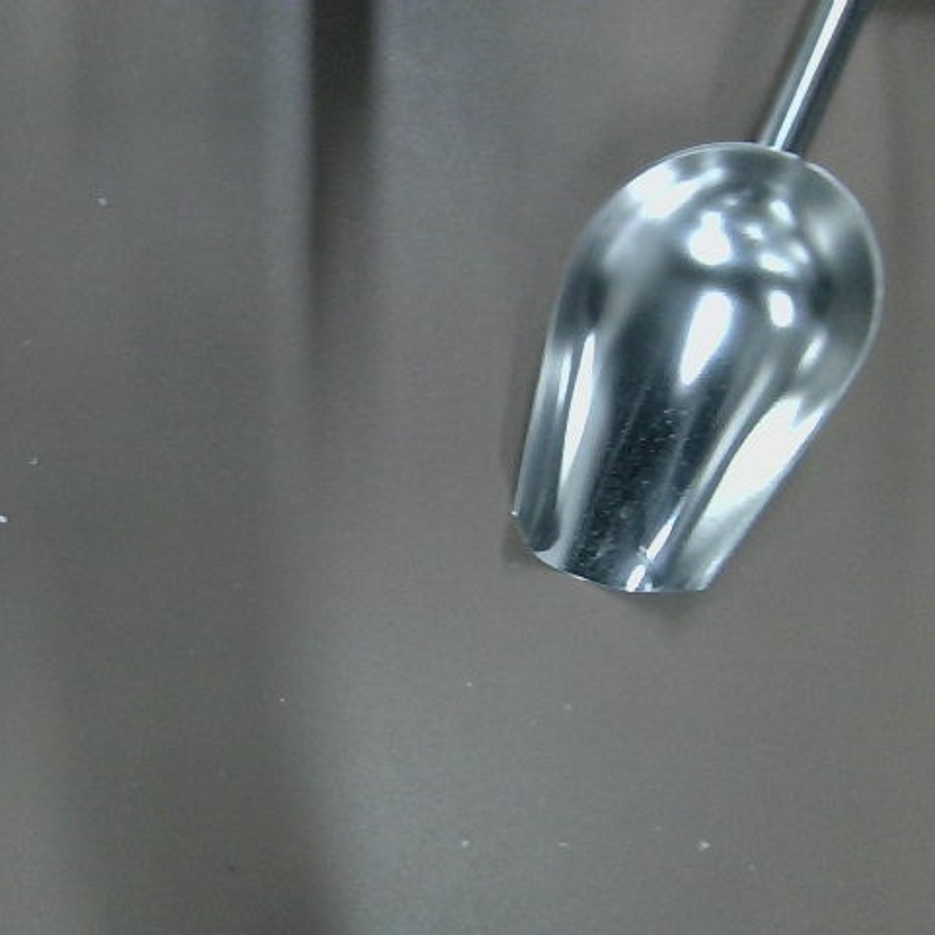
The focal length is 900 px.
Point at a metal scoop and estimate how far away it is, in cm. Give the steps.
Location: (717, 312)
Edges: (600, 210), (850, 383)
Apparent size = √((850 - 600)² + (383 - 210)²) = 304 px
Physical size ≈ 9.8 cm
Distance = focal length × physical size / apparent size = 900 × 9.8 / 304 = 29.0 cm
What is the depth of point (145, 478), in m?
0.324
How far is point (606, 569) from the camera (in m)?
0.309
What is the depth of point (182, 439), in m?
0.324
